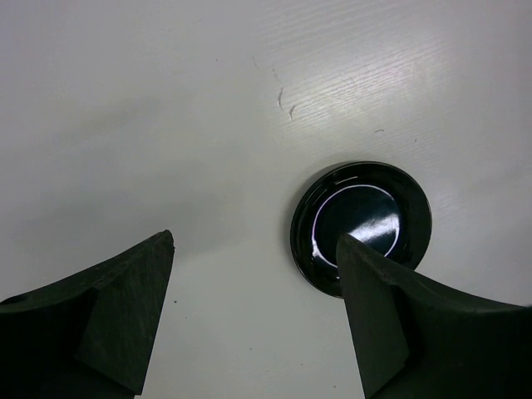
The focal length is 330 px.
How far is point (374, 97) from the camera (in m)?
0.32
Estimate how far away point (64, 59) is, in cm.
28.8
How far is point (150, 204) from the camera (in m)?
0.33
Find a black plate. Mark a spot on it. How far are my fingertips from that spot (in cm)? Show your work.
Where the fingertips would meet: at (254, 240), depth ≈ 14.9 cm
Black plate: at (370, 201), depth ≈ 33.5 cm
Forward = object depth − fingertip depth = 33.5 − 14.9 = 18.6 cm
Right of the fingertips ≈ 11.1 cm
Down from the fingertips ≈ -1.7 cm
Total distance = √(forward² + right² + down²) = √(18.6² + 11.1² + (-1.7)²) = 21.7 cm
